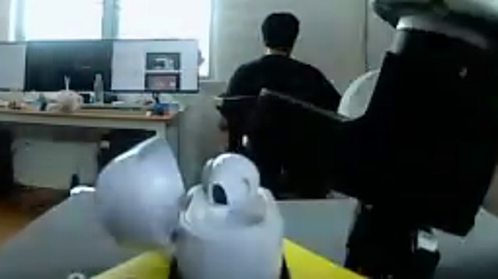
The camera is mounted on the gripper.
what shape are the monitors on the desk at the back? They're flat and rectangular.
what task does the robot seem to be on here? Unclear, maybe handling something at a table
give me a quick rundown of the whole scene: White rounded parts fill the lower foreground, with some yellow below them and a big black piece of hardware on the right. Behind, a person with dark hair and dark clothes sits facing away. A desk with screens and a bottle is on the left, under a bright window.
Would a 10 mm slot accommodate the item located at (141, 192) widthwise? no
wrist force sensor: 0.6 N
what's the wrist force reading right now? 0.6 N
